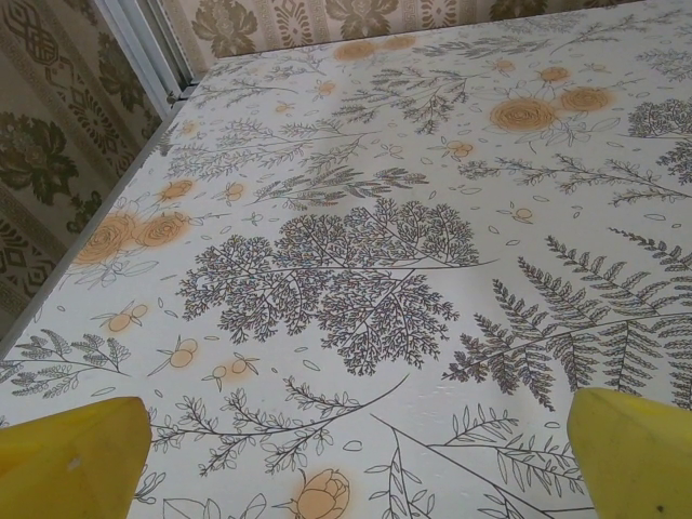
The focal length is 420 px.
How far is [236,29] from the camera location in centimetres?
42.8

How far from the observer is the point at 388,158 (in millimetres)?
268

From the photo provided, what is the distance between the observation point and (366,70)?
13.97 inches

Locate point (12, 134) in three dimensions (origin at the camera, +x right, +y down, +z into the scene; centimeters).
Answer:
(-24.8, -9.2, 30.6)

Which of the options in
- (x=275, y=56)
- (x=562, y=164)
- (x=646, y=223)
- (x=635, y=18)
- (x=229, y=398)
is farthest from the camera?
(x=275, y=56)

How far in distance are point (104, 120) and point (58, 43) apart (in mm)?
67

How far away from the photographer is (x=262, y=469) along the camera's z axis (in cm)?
15.6

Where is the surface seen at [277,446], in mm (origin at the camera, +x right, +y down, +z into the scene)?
(-28, 72, 162)

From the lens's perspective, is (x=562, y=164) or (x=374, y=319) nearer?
(x=374, y=319)

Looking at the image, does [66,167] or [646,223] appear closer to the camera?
[646,223]

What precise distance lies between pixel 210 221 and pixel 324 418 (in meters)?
0.149

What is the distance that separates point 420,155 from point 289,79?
0.171 metres

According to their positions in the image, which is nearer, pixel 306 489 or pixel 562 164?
pixel 306 489

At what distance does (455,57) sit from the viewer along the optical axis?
0.342 metres

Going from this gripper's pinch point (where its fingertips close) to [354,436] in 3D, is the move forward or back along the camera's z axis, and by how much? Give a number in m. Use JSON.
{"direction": "forward", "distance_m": 0.065}

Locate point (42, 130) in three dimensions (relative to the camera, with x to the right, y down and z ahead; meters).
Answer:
(-0.243, -0.103, 0.329)

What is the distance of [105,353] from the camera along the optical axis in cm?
20.6

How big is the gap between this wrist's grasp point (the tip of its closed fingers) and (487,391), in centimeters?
8.6

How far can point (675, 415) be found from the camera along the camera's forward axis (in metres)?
0.076

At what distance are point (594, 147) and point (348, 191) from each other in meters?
0.144

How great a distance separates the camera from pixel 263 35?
0.429 meters

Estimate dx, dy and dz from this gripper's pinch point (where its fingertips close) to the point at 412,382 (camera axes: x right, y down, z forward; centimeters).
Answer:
(2.3, 1.5, 7.5)

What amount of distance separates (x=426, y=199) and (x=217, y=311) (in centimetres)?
12.7

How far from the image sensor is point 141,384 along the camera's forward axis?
7.50 inches

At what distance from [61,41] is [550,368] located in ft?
1.415

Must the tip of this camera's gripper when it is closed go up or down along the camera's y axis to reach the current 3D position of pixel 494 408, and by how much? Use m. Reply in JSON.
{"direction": "down", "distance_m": 0.021}

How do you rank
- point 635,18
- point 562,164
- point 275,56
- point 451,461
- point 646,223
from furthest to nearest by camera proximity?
point 275,56 > point 635,18 > point 562,164 > point 646,223 > point 451,461
